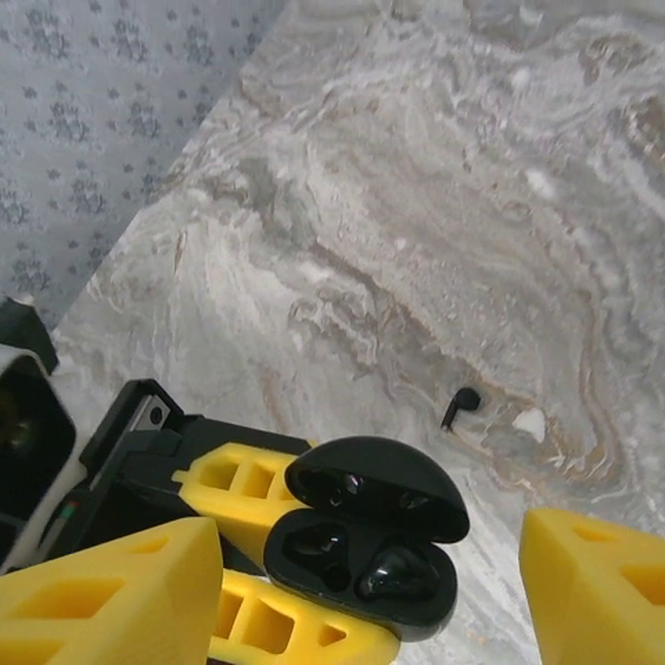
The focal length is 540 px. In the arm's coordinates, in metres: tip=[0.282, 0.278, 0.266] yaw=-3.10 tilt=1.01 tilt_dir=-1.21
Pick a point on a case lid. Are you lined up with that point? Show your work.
Case lid: pixel (376, 481)
Where the gripper would land if it went straight down: (456, 560)
Gap right in the picture ≈ -0.013 m
Gap up in the picture ≈ 0.018 m
Picture right, in the arm's axes = (cos(yaw), sin(yaw)) = (cos(-3.10), sin(-3.10)) = (-0.999, -0.042)
Picture up, in the arm's axes = (-sin(yaw), cos(yaw)) = (0.042, -0.999)
Move = gap right × picture right + gap up × picture up = -0.013 × (-0.999, -0.042) + 0.018 × (0.042, -0.999) = (0.014, -0.017) m
New position = tip + move = (0.282, 0.278) + (0.014, -0.017) = (0.296, 0.261) m
Distance to move = √(0.014² + (-0.017)²) = 0.022 m
Lined up (within 0.02 m)? 0.022 ≥ 0.02, so no
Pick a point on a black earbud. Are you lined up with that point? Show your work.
Black earbud: pixel (467, 401)
Where the gripper would land if it went straight down: (456, 560)
Gap right in the picture ≈ -0.047 m, after correcting for the viewing angle (in raw pixels, the point is right of the landing spot)
Gap up in the picture ≈ 0.115 m
Picture right, in the arm's axes = (cos(yaw), sin(yaw)) = (cos(-3.10), sin(-3.10)) = (-0.999, -0.042)
Picture up, in the arm's axes = (-sin(yaw), cos(yaw)) = (0.042, -0.999)
Move = gap right × picture right + gap up × picture up = -0.047 × (-0.999, -0.042) + 0.115 × (0.042, -0.999) = (0.052, -0.113) m
New position = tip + move = (0.282, 0.278) + (0.052, -0.113) = (0.334, 0.165) m
Distance to move = √(0.052² + (-0.113)²) = 0.124 m
Lined up (within 0.02 m)? 0.124 ≥ 0.02, so no
